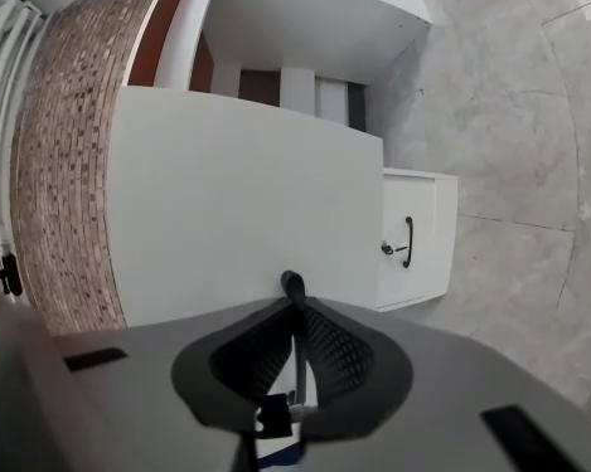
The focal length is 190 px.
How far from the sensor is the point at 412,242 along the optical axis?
396 millimetres

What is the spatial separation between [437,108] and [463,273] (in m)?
0.46

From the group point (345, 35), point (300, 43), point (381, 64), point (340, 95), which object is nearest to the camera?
point (345, 35)

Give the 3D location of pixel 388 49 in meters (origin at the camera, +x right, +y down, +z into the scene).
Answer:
(0.341, -0.664, 0.446)

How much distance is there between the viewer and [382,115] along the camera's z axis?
0.65 metres

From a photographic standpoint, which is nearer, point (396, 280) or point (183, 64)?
point (183, 64)

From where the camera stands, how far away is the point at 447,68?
0.31 meters

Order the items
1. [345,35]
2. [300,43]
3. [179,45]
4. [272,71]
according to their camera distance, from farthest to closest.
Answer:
[272,71] > [300,43] > [345,35] > [179,45]

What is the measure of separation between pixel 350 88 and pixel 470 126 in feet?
2.09

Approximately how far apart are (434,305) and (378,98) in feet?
2.70

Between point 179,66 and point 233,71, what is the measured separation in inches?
19.98

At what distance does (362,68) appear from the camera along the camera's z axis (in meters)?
0.58

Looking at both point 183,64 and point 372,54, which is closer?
point 183,64

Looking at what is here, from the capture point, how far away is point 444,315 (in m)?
0.45

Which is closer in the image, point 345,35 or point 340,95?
point 345,35

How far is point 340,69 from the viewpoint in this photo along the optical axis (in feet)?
2.00

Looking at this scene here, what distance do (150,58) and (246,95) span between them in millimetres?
535

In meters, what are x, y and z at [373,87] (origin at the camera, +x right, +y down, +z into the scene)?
(0.357, -0.664, 0.662)

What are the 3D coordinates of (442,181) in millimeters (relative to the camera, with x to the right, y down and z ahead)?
(360, -121, 378)

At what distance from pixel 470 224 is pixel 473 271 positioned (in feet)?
0.38

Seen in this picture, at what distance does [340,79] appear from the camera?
2.237 feet

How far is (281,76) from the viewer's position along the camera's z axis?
0.62 meters

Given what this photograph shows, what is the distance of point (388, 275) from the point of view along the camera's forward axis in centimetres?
40.1
